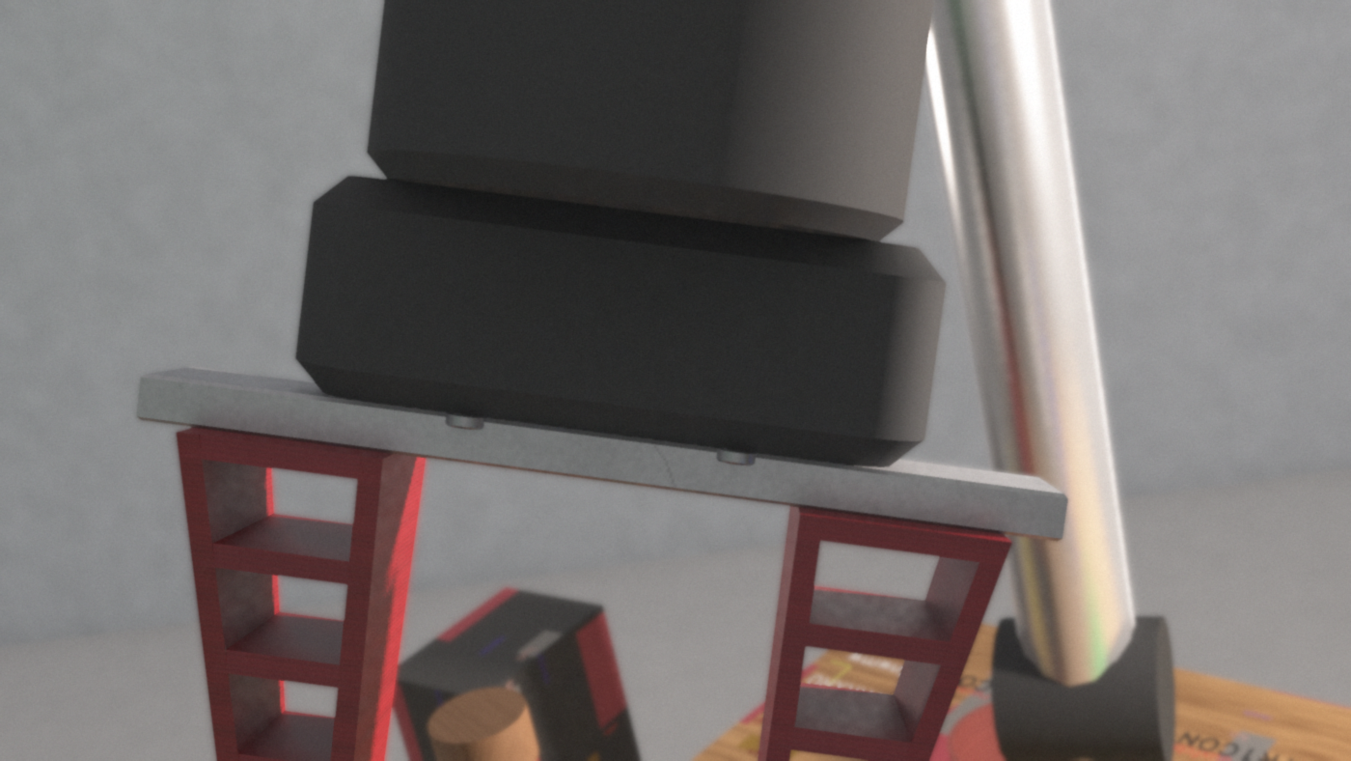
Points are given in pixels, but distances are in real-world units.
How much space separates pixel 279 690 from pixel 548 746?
597 millimetres

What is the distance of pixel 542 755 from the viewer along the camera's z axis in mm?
815

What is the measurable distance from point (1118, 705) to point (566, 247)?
49.3 centimetres

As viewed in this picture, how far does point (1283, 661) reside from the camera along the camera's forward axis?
2.432m

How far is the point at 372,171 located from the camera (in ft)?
9.605

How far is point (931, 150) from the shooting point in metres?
2.804

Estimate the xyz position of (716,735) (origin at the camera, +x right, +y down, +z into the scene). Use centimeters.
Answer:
(6.1, 52.7, 255.4)

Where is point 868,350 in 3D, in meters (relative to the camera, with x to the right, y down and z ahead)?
(0.023, -0.004, 0.209)

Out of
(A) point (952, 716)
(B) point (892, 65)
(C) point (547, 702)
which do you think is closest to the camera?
(B) point (892, 65)

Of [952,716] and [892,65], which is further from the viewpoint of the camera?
[952,716]

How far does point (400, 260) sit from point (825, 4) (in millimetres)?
60

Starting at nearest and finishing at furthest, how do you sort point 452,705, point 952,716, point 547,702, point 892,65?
point 892,65 → point 452,705 → point 547,702 → point 952,716

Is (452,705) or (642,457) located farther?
(452,705)

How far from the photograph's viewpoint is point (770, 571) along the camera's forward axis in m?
3.010

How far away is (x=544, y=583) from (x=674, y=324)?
9.750ft

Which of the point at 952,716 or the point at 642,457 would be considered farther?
the point at 952,716

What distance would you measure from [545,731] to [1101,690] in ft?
0.926

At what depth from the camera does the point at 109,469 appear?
10.509ft

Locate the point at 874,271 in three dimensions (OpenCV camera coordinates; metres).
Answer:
(0.024, -0.013, 0.208)

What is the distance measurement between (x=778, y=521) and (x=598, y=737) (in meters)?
2.250

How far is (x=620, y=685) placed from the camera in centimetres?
85.7

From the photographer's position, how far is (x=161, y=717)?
296.9 centimetres

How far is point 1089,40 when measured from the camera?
2.711 m
